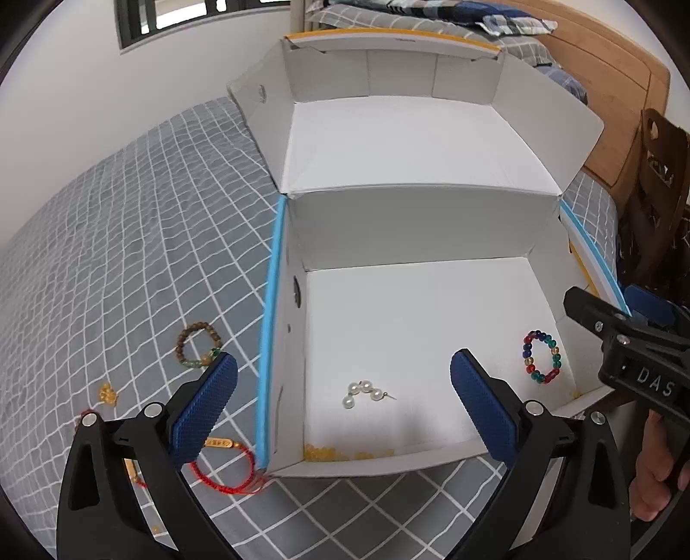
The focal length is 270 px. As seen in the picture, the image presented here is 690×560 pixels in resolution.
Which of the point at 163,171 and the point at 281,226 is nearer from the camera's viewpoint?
the point at 281,226

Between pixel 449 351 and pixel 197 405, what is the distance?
0.248 m

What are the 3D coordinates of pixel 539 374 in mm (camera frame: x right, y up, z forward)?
(220, -103, 224)

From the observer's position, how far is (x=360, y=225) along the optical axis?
0.272m

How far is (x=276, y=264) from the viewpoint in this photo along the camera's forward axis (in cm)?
18.8

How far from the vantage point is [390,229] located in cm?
28.0

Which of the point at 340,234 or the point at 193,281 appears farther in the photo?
the point at 193,281

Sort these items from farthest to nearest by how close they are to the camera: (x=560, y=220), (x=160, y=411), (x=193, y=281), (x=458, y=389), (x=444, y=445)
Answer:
1. (x=193, y=281)
2. (x=560, y=220)
3. (x=444, y=445)
4. (x=458, y=389)
5. (x=160, y=411)

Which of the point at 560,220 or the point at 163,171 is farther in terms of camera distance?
the point at 163,171

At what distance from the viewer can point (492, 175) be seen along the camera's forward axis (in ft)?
0.792

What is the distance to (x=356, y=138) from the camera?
10.76 inches

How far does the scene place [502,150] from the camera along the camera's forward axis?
26.6 centimetres

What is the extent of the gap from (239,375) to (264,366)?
12.5 cm

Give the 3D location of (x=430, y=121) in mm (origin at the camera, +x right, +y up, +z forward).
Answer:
(117, 217, 294)

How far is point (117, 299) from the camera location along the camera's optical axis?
1.016 ft

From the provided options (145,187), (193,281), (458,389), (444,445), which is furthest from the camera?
(145,187)

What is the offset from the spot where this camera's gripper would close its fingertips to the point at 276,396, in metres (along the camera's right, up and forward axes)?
(-0.040, -0.035, 0.018)

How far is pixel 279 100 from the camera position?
0.806ft

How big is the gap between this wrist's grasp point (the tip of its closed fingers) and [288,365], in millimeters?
80

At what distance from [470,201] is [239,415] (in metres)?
0.317

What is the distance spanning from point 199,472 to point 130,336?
20.7 centimetres

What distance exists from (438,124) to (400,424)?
0.357 m

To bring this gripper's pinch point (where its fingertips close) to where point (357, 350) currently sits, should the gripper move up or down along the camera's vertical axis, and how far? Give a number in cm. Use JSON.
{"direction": "down", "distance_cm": 3.4}

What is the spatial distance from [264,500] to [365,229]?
0.288m

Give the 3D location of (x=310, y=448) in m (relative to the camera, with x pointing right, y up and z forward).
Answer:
(-0.030, -0.153, 0.210)

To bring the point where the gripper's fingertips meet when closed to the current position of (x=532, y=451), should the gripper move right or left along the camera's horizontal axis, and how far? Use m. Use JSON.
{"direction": "right", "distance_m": 0.049}

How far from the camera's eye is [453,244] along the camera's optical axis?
0.986 ft
